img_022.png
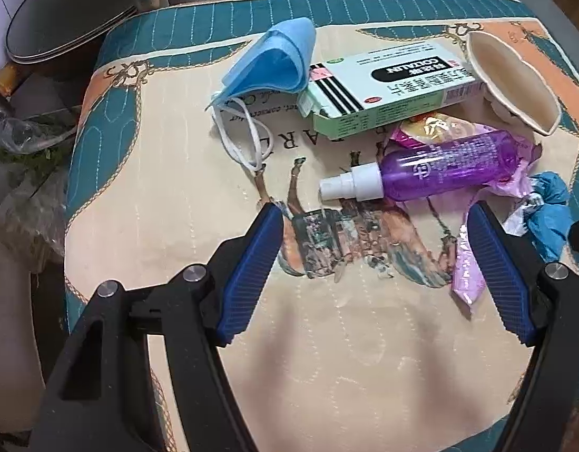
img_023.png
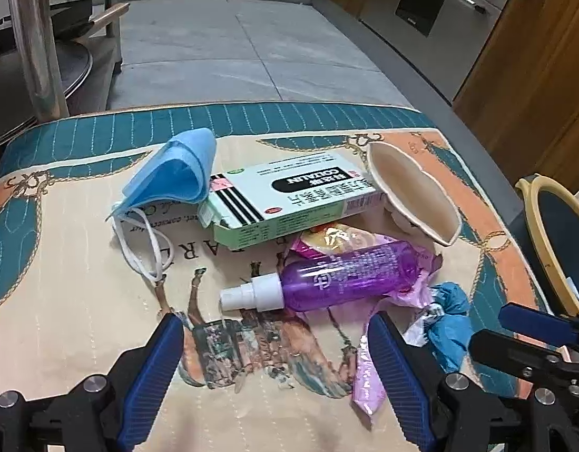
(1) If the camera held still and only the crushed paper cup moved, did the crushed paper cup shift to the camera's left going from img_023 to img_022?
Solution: no
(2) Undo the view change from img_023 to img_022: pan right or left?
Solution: right
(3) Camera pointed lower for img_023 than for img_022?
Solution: no
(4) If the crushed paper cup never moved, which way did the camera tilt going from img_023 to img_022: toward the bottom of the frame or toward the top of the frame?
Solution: toward the bottom of the frame
